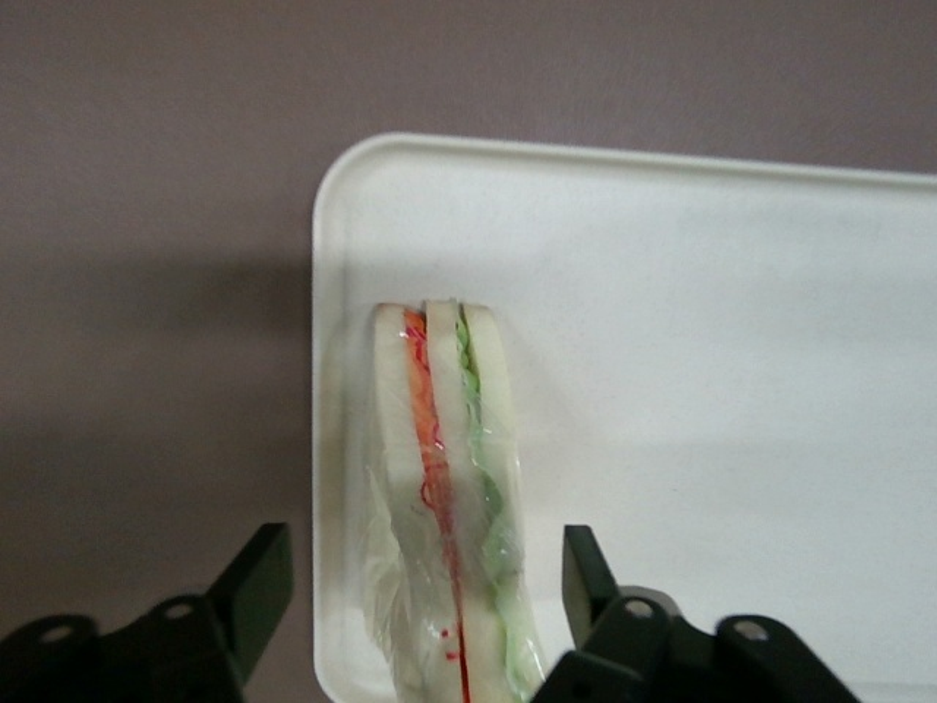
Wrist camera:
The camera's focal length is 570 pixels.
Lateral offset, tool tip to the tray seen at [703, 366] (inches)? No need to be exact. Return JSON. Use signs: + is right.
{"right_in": 5}
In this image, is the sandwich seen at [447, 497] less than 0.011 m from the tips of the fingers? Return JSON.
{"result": false}
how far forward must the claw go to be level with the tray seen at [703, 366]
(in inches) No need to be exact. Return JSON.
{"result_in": 4}
